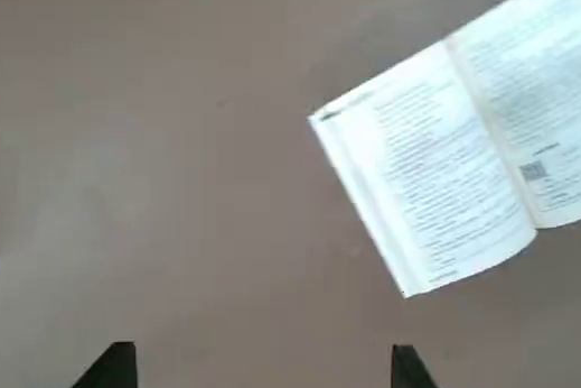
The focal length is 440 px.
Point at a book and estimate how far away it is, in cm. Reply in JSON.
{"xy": [503, 135], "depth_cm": 46.4}
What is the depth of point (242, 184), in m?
0.481
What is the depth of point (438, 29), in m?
0.459
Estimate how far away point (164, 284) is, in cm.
49.8
